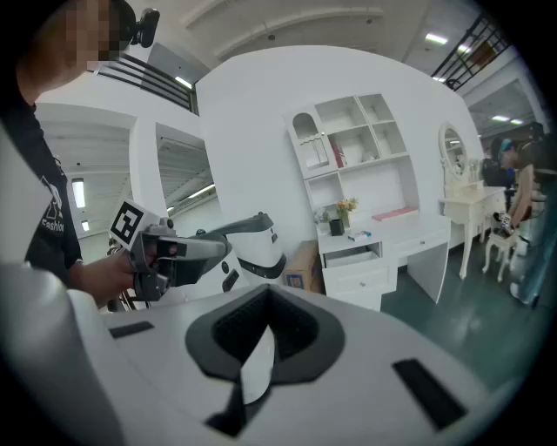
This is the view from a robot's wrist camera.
What's the camera's distance to the spot at column 352, row 258 (m)? No need to be exact. Just the number.
0.82

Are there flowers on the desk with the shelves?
Yes, there are.

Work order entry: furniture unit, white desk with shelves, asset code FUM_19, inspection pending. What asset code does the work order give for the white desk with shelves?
FUM_19

which one is more distant point column 370, row 251 or point column 178, row 182
point column 178, row 182

What's the front-to-back distance from point column 210, row 244 to point column 327, row 240, relative to the camera (m)? No need to be exact. Just the number.
0.77

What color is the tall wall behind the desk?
The wall is white.

Check: point column 212, row 129 nearer than 3 m to camera? Yes or no?
yes

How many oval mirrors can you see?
There is one oval mirror.

